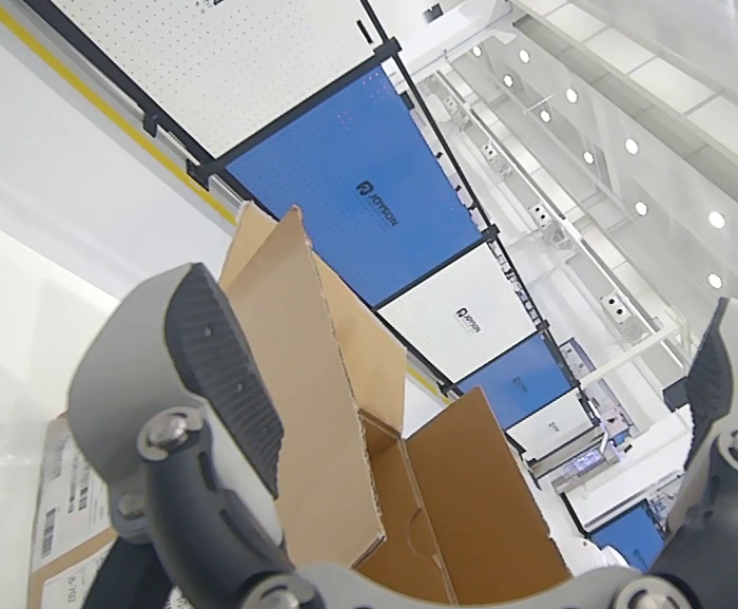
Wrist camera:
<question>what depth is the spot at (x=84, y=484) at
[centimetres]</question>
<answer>about 38.7 cm</answer>
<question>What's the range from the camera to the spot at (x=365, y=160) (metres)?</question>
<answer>about 2.781 m</answer>
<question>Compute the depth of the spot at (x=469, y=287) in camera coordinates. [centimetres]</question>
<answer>about 369.3 cm</answer>
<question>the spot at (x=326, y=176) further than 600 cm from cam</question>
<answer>no</answer>
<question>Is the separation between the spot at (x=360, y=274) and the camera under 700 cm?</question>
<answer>yes</answer>
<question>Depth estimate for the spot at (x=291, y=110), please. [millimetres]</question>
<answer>about 2494 mm</answer>
